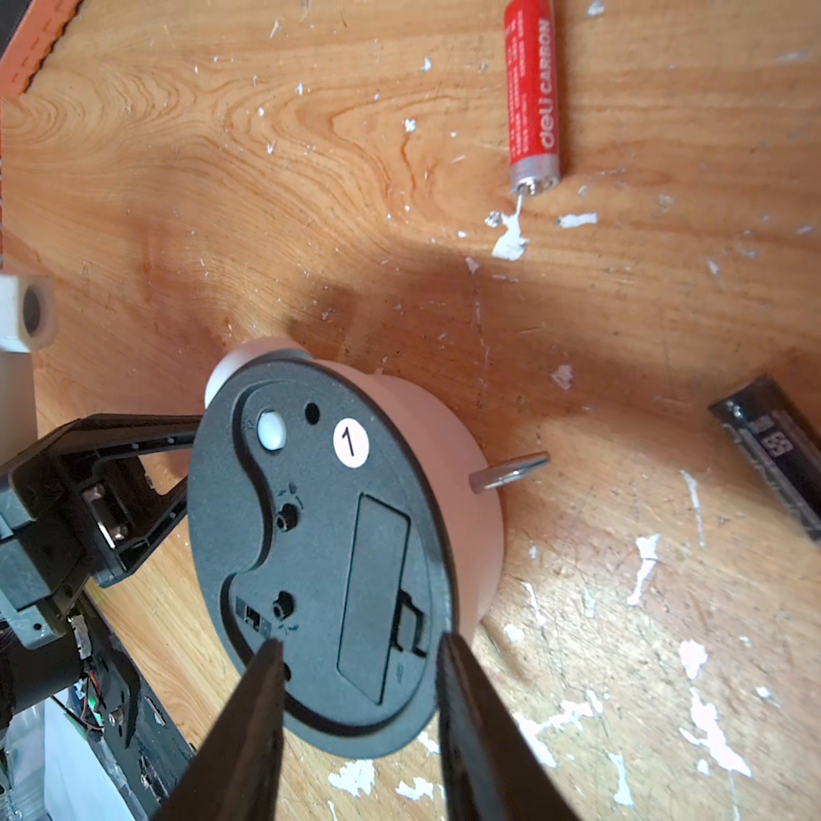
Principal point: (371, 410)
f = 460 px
If the camera's axes are x right, y down, z forward, what are the coordinates of the red battery relative to the camera, in centimetres?
[4.7, -9.6, 12.8]
